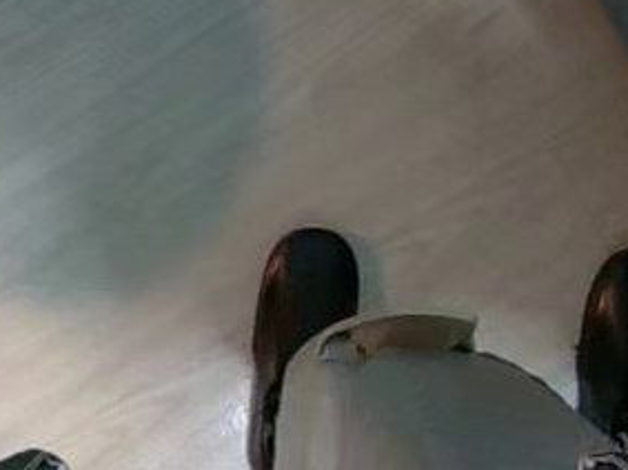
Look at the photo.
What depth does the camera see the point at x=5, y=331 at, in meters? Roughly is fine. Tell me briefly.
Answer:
Its depth is about 0.62 meters.
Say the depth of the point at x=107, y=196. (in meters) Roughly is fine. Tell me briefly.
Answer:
0.63 meters, roughly.
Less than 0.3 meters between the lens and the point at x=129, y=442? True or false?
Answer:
false
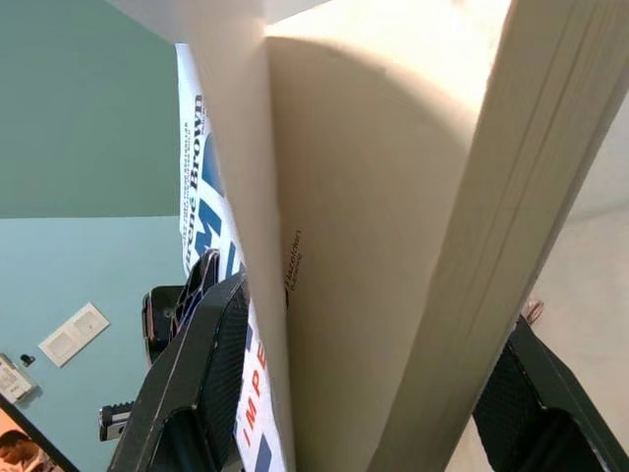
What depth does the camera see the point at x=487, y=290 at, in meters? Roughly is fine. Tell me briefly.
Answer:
Its depth is about 0.06 meters.
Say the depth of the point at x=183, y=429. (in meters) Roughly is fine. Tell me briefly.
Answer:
0.07 meters, roughly.
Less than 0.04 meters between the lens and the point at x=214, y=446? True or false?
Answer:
false
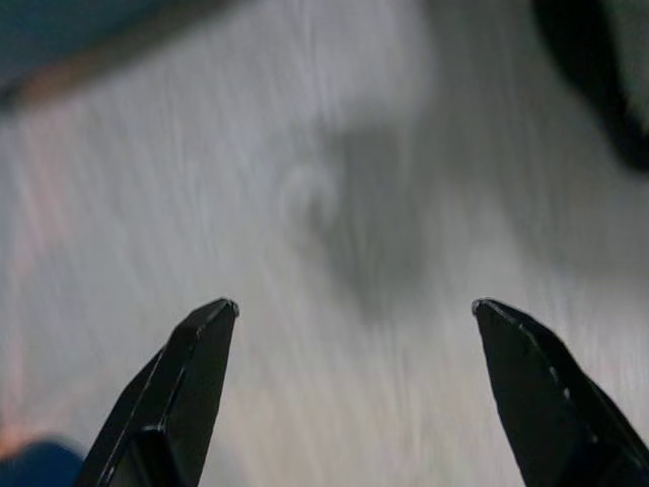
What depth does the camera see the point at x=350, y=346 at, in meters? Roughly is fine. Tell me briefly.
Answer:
Its depth is about 0.50 meters.
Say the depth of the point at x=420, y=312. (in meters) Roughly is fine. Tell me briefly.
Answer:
0.46 meters, roughly.
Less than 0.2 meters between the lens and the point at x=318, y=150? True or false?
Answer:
false
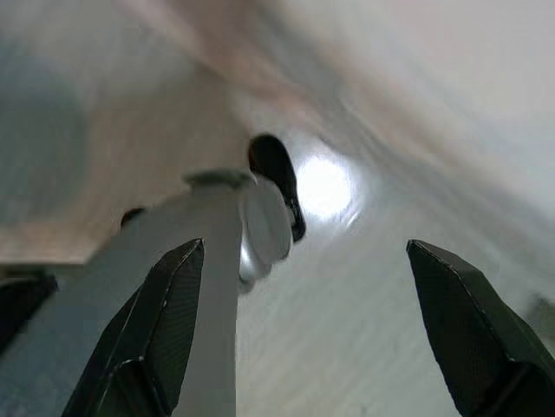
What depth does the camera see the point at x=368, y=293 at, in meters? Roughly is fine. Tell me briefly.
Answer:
Its depth is about 0.64 meters.
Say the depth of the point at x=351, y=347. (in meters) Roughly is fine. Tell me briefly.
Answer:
0.66 meters, roughly.
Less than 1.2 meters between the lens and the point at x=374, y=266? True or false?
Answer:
true
